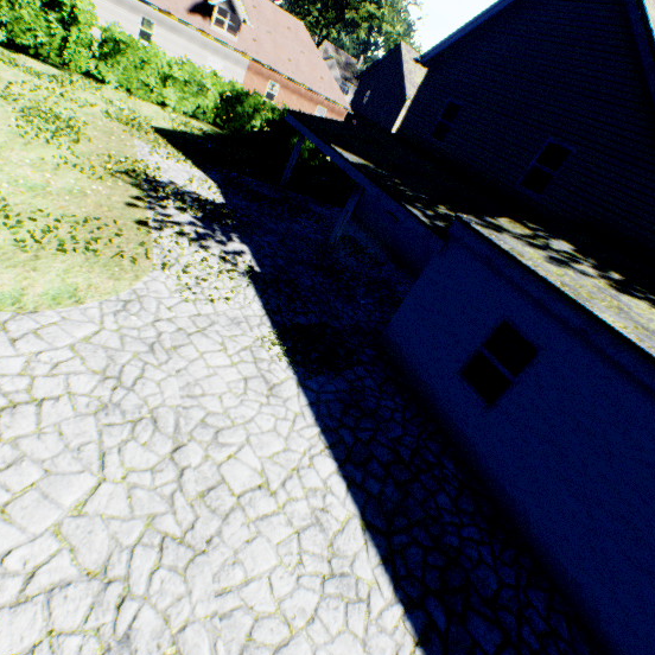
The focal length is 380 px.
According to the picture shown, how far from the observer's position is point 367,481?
5.80 m

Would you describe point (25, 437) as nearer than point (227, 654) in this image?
No

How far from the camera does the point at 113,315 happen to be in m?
6.15

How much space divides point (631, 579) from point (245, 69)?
121 ft

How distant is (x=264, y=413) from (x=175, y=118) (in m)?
17.5

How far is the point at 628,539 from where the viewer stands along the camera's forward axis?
16.9 feet

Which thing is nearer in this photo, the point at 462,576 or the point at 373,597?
the point at 373,597

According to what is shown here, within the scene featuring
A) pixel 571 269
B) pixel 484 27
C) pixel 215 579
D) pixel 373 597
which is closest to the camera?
pixel 215 579

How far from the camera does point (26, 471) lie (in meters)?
3.98

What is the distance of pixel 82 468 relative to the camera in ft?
13.9

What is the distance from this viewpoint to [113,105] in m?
14.9

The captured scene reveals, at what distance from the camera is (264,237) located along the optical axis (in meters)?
11.2

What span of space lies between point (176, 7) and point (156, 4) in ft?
4.79

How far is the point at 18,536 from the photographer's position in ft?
11.7

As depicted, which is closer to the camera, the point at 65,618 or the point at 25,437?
the point at 65,618

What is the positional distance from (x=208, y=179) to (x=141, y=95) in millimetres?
8319

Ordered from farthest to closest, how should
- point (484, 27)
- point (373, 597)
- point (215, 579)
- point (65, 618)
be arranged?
point (484, 27), point (373, 597), point (215, 579), point (65, 618)

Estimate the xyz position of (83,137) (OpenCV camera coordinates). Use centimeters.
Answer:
(-727, -571, 1119)

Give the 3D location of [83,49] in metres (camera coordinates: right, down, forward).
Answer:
(-10.09, -11.56, 15.34)

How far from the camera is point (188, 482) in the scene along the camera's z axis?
461 centimetres

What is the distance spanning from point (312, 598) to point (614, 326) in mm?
5209

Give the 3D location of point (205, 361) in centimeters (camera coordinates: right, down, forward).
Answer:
(-197, 53, 626)

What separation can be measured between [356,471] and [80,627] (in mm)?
3572
